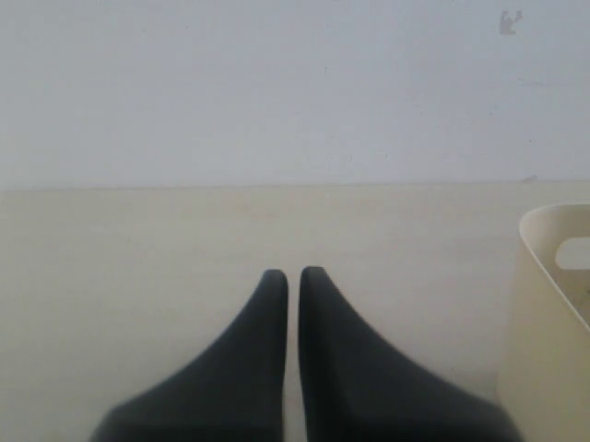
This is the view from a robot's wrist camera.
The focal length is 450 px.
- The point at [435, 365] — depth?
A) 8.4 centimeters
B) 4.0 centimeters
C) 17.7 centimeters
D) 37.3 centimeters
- D)
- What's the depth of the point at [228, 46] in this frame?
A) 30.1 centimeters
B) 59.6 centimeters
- B)
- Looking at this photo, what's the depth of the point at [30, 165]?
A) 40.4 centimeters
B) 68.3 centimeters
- B)
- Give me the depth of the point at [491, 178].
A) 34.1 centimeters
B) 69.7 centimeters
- B)
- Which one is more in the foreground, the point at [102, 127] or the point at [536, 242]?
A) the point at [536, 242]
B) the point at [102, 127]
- A)
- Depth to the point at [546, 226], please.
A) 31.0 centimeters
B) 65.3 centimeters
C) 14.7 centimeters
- A)
